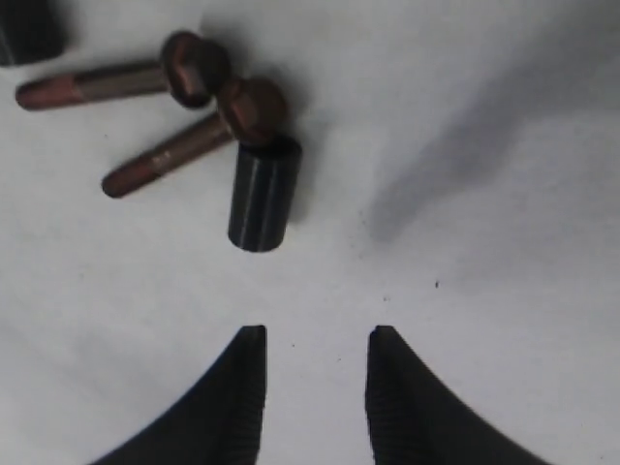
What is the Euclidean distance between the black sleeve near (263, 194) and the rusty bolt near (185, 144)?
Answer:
Approximately 1.1 inches.
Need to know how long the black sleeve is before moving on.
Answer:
Approximately 1.3 inches.
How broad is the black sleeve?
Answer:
Approximately 0.7 inches.
